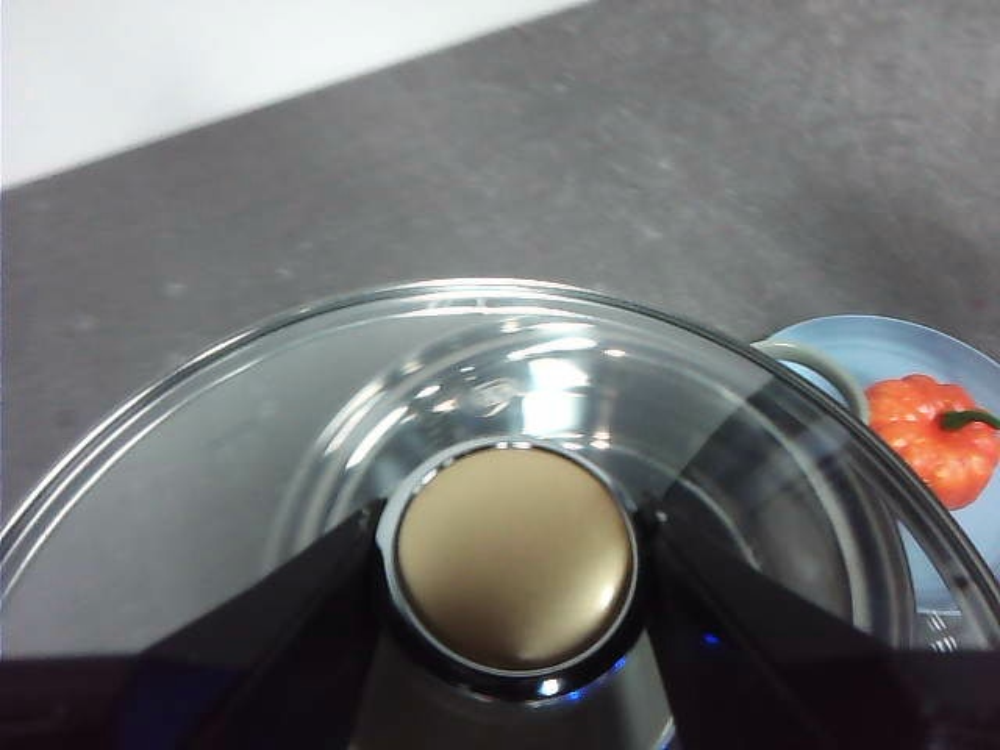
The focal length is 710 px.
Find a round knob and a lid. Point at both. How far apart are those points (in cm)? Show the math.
Round knob: pixel (516, 550), depth ~ 10.3 cm
Lid: pixel (446, 428), depth ~ 17.8 cm
Offset across the image ~ 2.1 cm
Depth offset = 17.8 - 10.3 = 7.5 cm
Distance = sqrt(offset across the image**2 + depth offset**2) = sqrt(2.1**2 + 7.5**2) = 7.8 cm
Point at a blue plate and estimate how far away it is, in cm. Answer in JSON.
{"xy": [877, 347], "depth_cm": 49.5}
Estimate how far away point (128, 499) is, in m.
0.163
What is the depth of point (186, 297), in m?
0.546
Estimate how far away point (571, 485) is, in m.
0.109
